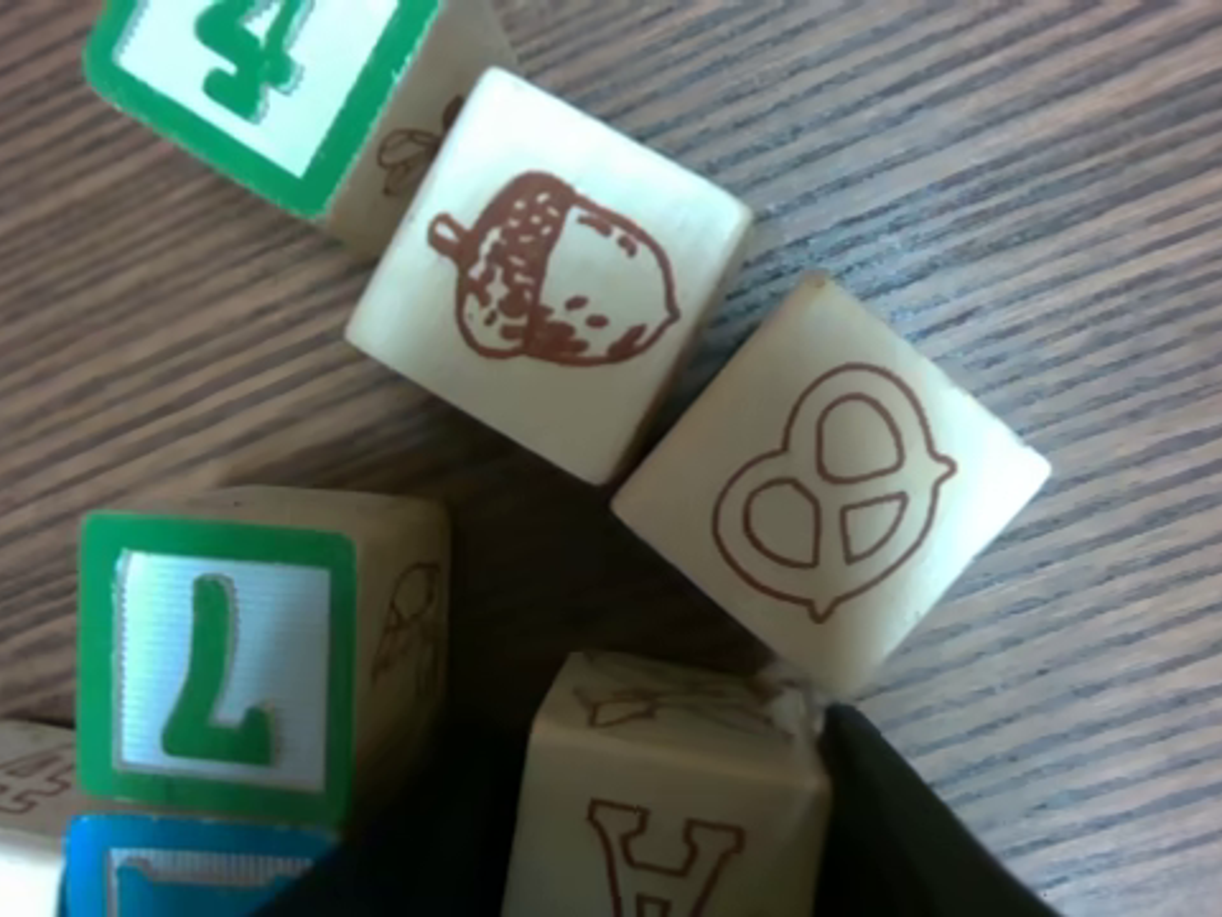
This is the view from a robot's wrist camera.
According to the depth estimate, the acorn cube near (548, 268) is 78 mm from the camera.
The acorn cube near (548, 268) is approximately 29 mm in width.
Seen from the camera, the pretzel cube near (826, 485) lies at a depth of 76 mm.
